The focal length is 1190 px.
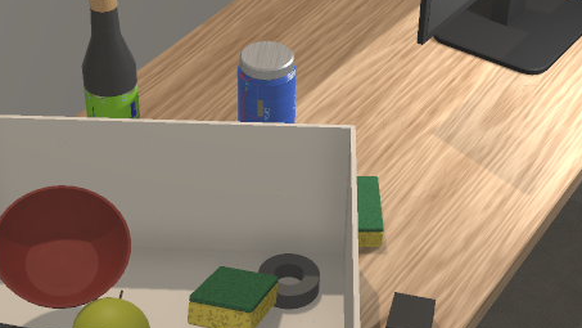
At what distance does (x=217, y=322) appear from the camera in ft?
3.672

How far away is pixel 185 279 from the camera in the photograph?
1245 millimetres

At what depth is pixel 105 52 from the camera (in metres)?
1.289

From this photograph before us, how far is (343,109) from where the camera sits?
1501mm

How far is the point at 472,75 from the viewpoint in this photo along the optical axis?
1.568 meters

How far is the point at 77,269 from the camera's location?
3.820 ft

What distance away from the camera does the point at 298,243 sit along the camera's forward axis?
4.180ft

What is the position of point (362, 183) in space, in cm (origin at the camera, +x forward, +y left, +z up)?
(133.8, -8.1, -2.2)

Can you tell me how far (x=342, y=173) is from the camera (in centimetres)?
121.4

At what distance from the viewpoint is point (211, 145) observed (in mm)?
1198

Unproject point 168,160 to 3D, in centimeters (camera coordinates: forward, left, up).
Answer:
(121.0, 12.4, 0.4)
